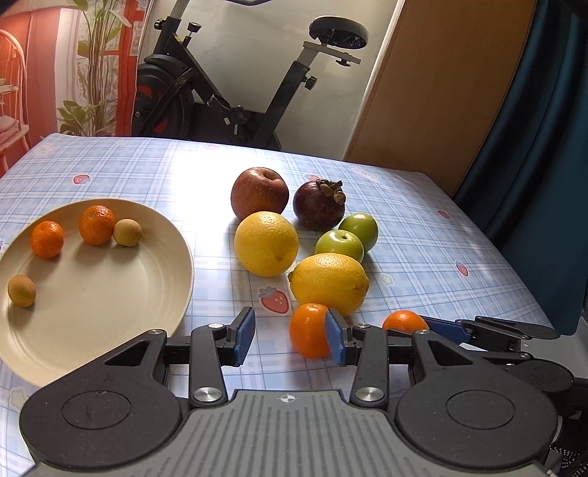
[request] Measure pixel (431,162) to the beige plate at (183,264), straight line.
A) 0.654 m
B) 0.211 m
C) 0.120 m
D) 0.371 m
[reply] A) 0.654 m
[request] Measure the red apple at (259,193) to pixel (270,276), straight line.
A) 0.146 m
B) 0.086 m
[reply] B) 0.086 m
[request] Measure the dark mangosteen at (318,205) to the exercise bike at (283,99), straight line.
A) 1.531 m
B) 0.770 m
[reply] B) 0.770 m
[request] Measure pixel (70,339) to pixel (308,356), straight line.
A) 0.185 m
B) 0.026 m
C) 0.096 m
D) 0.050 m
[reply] A) 0.185 m
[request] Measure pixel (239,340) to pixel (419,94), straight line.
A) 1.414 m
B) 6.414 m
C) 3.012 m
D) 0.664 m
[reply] D) 0.664 m
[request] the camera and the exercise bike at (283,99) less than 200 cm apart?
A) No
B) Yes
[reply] B) Yes
